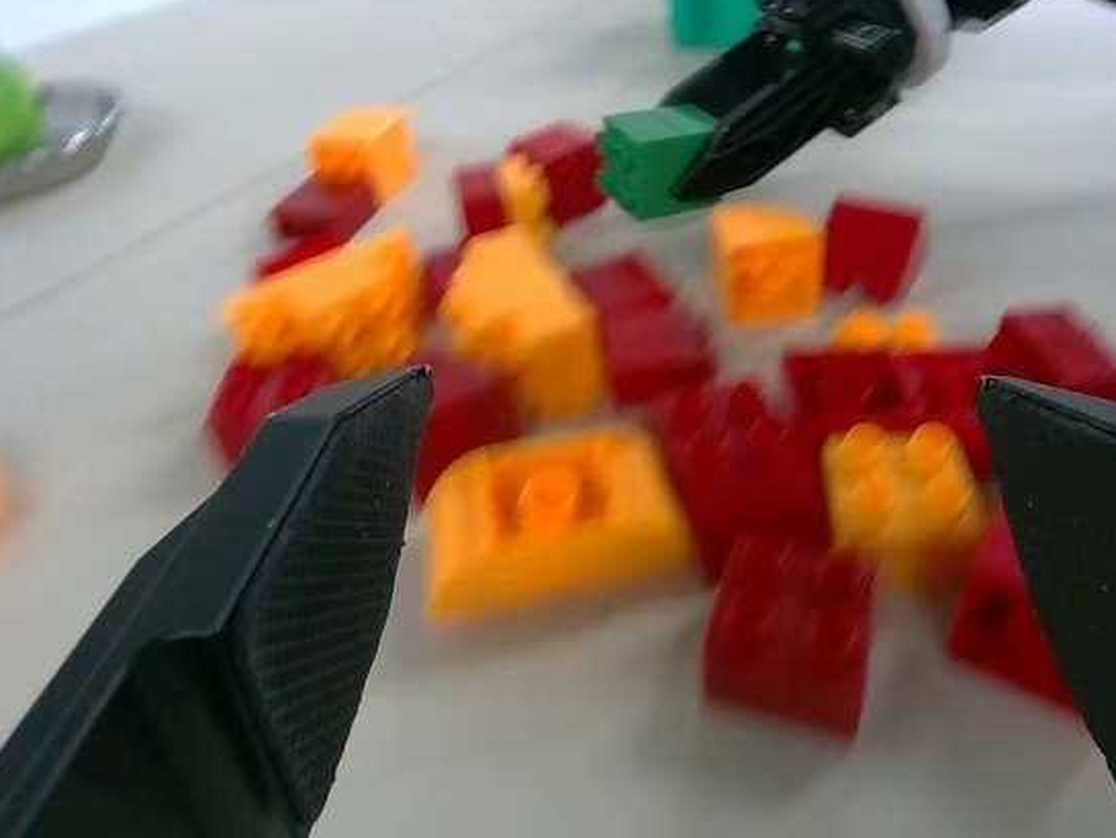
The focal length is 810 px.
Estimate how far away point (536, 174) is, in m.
0.309
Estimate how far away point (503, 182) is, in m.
0.304
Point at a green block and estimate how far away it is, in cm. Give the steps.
Location: (651, 148)
Endpoints: (657, 109), (657, 217)
Span in pixels = 217 − 109 = 108 px
Actual span ≈ 4.2 cm
Distance = focal length × actual span / span in pixels = 810 × 4.2 / 108 = 31.5 cm
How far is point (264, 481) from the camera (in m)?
0.068
